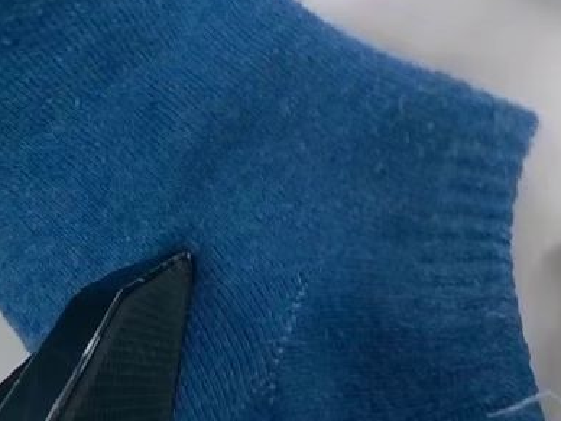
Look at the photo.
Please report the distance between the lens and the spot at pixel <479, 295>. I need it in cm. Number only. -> 9.1
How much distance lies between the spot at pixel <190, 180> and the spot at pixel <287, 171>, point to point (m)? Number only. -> 0.016
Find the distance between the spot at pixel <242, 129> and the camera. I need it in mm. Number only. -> 100
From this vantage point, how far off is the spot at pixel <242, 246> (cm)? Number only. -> 9.7
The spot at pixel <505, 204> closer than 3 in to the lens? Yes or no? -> No.
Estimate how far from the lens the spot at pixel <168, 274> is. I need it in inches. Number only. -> 3.4
